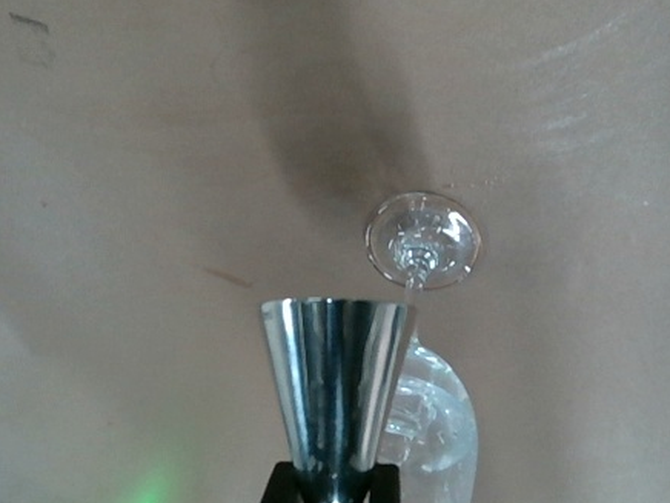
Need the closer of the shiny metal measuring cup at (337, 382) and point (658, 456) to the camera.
The shiny metal measuring cup at (337, 382), by the look of it.
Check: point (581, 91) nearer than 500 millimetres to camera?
yep
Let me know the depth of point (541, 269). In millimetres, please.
Looks like 346 millimetres.
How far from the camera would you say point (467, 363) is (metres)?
Point (467, 363) sits about 0.405 metres away.
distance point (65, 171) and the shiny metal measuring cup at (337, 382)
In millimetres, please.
About 301 millimetres.
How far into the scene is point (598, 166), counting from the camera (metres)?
About 0.300 metres.
